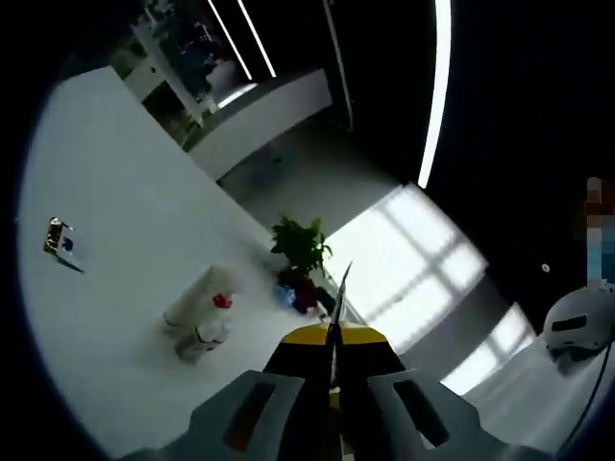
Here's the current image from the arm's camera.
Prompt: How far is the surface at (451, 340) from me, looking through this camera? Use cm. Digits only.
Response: 177.1

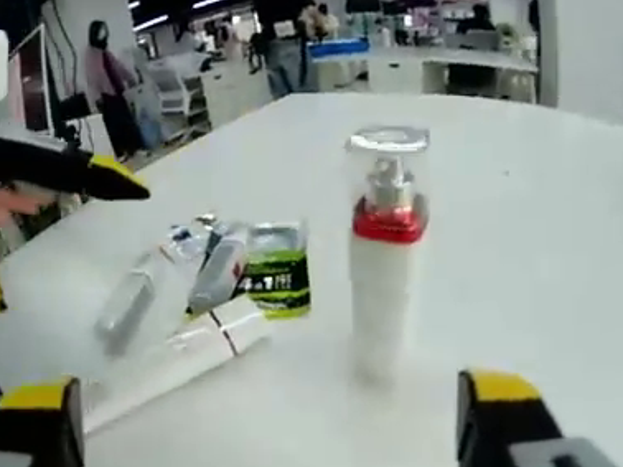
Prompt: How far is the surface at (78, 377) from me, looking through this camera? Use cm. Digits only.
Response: 23.7

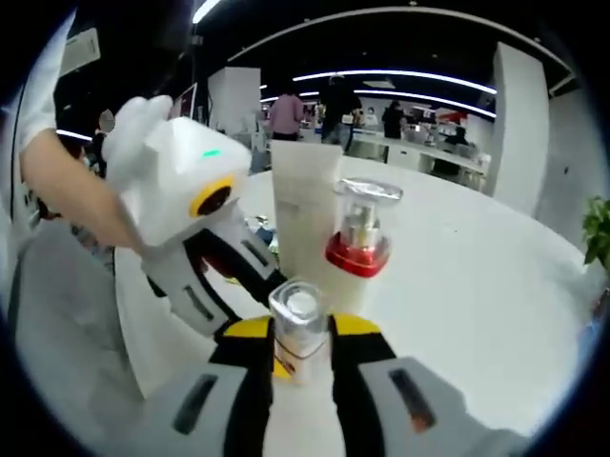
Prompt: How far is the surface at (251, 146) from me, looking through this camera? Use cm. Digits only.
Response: 354.4

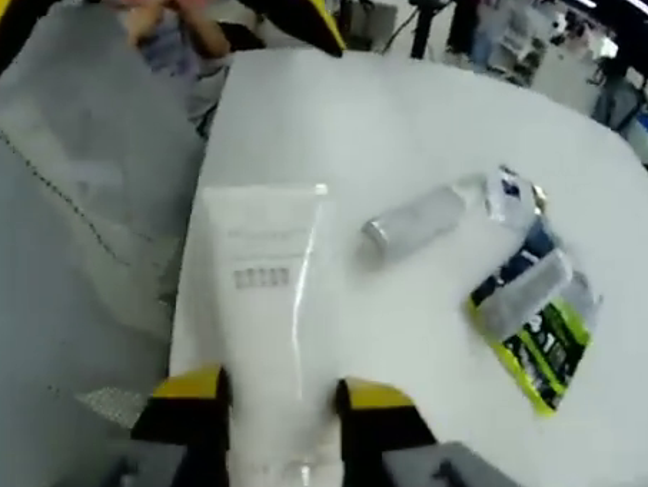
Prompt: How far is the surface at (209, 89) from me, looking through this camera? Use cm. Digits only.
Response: 66.9

